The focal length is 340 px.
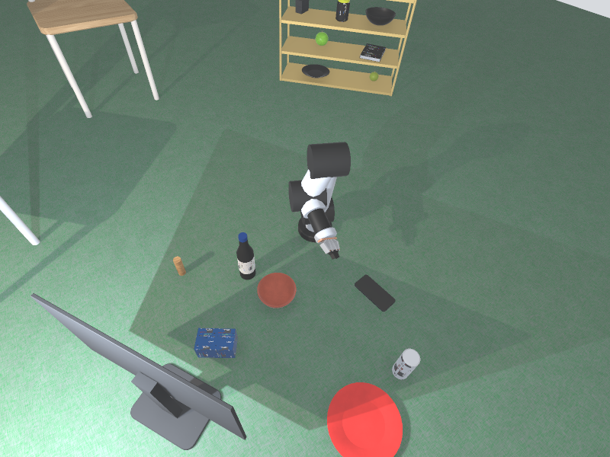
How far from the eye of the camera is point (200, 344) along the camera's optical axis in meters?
1.067

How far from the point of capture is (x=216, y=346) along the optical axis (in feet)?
3.495

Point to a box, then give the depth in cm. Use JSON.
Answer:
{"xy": [216, 343], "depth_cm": 107.3}

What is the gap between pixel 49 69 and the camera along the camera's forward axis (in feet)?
7.331

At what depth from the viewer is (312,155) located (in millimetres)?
1061

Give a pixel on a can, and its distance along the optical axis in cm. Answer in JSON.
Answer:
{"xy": [406, 363], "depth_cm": 100.6}

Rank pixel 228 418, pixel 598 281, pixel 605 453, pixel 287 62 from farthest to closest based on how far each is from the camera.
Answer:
pixel 287 62
pixel 598 281
pixel 605 453
pixel 228 418

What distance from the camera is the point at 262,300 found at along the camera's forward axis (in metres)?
1.227

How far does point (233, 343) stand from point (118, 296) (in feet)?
1.599

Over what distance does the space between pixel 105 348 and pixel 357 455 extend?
0.719 meters

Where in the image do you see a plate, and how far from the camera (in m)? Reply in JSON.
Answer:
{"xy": [364, 422], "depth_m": 1.014}

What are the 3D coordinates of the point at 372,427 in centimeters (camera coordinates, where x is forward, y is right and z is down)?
(100.6, 19.7, 58.2)

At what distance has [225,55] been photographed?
249.3cm

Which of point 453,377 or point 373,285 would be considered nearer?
point 453,377

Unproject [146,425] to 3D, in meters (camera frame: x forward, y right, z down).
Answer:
(0.976, -0.448, 0.558)

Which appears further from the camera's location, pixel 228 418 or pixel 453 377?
pixel 453 377

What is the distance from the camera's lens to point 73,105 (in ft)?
6.524

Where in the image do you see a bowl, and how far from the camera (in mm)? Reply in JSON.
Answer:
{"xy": [276, 290], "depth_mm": 1279}

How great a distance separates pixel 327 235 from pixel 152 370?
0.641 meters

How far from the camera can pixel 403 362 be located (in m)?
1.015

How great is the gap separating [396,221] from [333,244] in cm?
49.6
